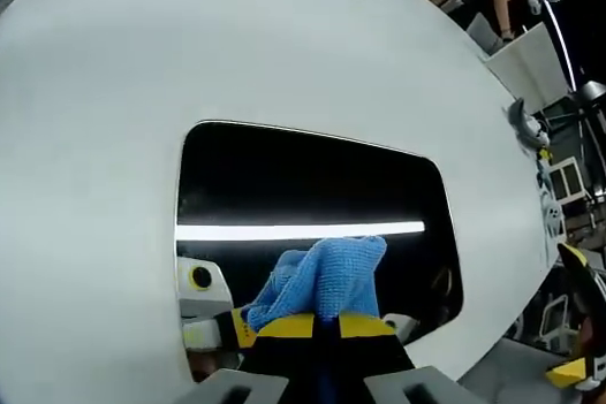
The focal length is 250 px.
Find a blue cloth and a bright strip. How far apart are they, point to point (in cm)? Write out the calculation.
Blue cloth: at (325, 280), depth: about 11.6 cm
Bright strip: at (189, 233), depth: about 11.5 cm
Offset in the image plane: about 7.5 cm
Depth offset = 11.6 - 11.5 = 0.1 cm
Straight-line distance = sqrt(offset in the image plane^2 + depth offset^2) = sqrt(7.5^2 + 0.1^2) = 7.5 cm
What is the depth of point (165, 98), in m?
0.128
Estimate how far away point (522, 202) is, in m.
0.404
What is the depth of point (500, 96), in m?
0.650
